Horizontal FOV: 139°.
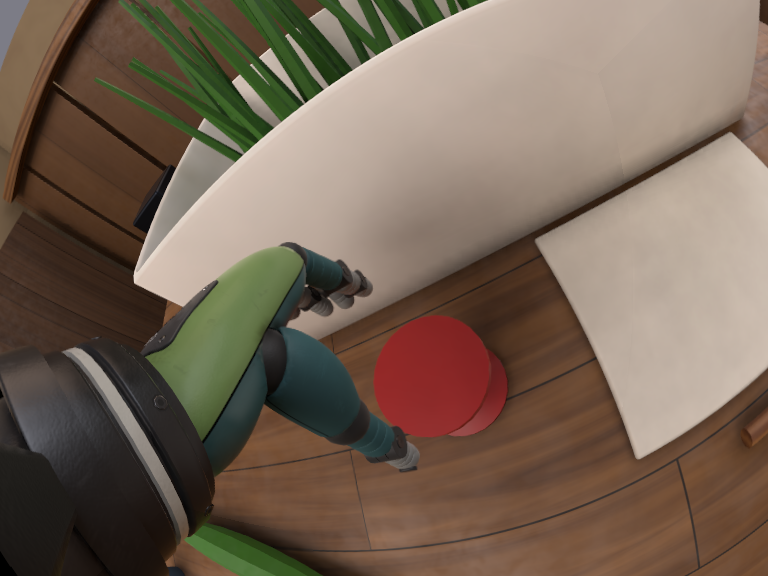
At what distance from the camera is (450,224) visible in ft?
0.99

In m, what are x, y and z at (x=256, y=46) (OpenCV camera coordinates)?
(-0.559, -1.059, 1.029)

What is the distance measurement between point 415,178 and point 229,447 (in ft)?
0.76

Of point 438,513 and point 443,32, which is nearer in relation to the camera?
point 443,32

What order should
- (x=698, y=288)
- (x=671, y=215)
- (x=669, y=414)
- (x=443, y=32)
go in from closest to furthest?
(x=443, y=32)
(x=669, y=414)
(x=698, y=288)
(x=671, y=215)

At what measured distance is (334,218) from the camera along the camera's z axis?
10.49 inches

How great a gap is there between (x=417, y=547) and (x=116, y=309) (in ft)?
7.21

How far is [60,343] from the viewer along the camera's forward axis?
1.10 m

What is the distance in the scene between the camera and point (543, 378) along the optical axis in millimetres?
275

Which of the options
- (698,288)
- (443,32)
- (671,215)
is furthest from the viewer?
(671,215)

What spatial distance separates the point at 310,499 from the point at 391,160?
40.3cm

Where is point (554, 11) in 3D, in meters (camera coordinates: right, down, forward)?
(0.118, -0.191, 0.136)

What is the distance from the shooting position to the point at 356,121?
0.20 meters

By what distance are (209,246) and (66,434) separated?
10.17 inches

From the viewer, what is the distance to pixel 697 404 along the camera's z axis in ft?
0.56

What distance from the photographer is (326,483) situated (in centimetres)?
34.2

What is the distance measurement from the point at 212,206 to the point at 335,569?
425 millimetres

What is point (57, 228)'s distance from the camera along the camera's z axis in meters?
1.33

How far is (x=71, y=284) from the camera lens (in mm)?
1277

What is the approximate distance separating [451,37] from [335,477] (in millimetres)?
447

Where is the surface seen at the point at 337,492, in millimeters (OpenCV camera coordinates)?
(-57, 250, 330)

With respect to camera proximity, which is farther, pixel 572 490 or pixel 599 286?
pixel 599 286

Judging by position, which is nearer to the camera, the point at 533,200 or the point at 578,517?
the point at 578,517
